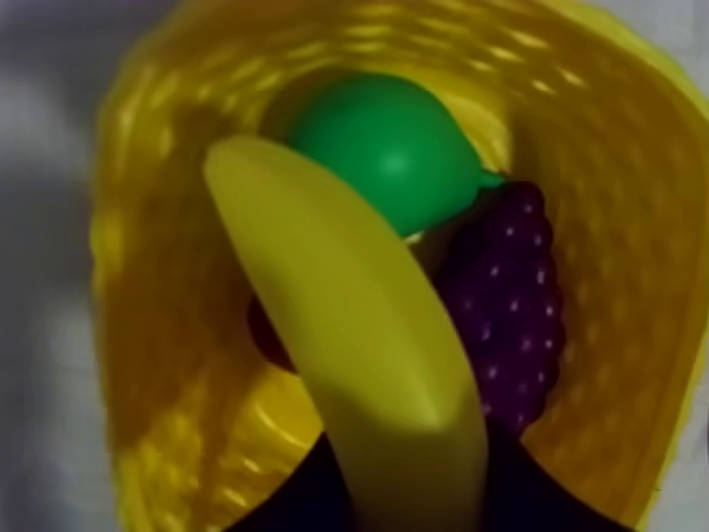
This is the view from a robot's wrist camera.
(1) Of the two, pixel (696, 60) and the pear at pixel (387, 140), which one is farther back?
a. the pear at pixel (387, 140) b. pixel (696, 60)
Solution: b.
(2) If I'm looking through this camera, how far away is pixel (691, 251)?
a. 6.2 inches b. 9.9 inches c. 15.6 inches
Solution: a.
(3) Which lies at a shorter distance from the camera: pixel (30, 394) or pixel (603, 208)?
a. pixel (603, 208) b. pixel (30, 394)
Solution: a.
(4) How much distance separates the camera from pixel (505, 116)?
a. 4.1 inches b. 8.5 inches
Solution: b.
(5) Tell me how far into the scene pixel (6, 316) sits, measured from the camera.
a. 5.4 inches b. 36.0 inches c. 10.2 inches d. 19.1 inches
Solution: c.
(6) Depth of pixel (462, 279) from the viewer?
a. 8.6 inches b. 16.5 inches c. 4.5 inches
Solution: a.
(7) how far away is pixel (696, 60) from pixel (691, 251)
a. 5.3 inches b. 8.6 inches
Solution: a.
